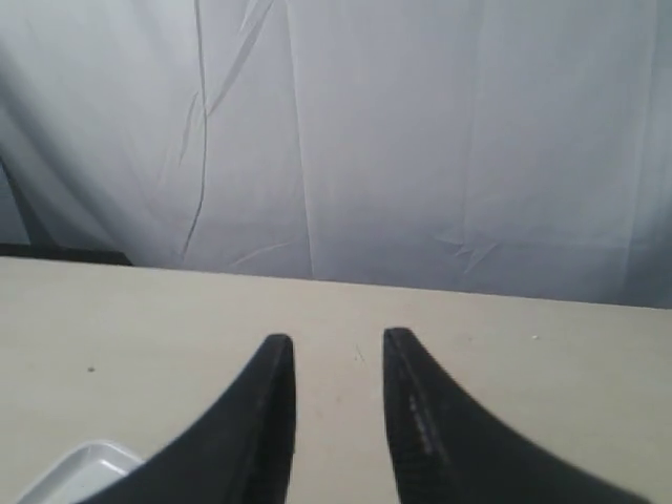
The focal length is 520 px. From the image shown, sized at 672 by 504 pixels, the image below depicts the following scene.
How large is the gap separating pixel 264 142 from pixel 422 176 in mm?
270

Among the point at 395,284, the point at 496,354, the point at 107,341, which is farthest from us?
the point at 395,284

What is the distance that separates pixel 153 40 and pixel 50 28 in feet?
0.617

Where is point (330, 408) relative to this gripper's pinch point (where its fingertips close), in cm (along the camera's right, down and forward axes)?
(-0.6, 15.7, 43.5)

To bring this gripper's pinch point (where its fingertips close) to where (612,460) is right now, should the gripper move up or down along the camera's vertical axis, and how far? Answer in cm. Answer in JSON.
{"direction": "down", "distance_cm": 17.9}

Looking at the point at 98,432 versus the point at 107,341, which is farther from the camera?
the point at 107,341

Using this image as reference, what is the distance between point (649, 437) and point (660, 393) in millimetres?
74

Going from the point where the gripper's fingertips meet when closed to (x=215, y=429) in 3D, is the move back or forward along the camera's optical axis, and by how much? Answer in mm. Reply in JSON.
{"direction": "back", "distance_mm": 42}

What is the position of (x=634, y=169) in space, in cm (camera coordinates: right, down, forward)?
(41.6, -8.5, 72.3)

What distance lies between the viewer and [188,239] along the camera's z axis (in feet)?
3.409

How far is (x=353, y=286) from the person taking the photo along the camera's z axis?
782 mm

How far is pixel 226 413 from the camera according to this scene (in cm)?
8.3

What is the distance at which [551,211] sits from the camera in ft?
2.581

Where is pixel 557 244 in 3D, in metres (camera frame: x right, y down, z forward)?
(0.347, 0.021, 0.811)

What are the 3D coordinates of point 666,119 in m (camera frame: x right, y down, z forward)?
(0.432, -0.145, 0.680)

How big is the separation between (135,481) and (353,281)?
90.3cm

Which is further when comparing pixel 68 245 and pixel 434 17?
pixel 68 245

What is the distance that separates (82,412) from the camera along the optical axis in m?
0.568

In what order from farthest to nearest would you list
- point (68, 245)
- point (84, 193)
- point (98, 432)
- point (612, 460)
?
point (68, 245), point (84, 193), point (98, 432), point (612, 460)

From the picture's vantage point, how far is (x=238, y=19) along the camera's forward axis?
2.532 ft

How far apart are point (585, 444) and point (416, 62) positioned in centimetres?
51.1

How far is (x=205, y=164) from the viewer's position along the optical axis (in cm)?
93.2

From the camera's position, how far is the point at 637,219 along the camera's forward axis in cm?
75.8

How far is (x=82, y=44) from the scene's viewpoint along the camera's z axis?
0.869 metres

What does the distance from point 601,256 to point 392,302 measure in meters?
0.339

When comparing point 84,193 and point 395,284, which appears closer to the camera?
point 395,284

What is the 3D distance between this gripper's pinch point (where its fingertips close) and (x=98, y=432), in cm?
51.7
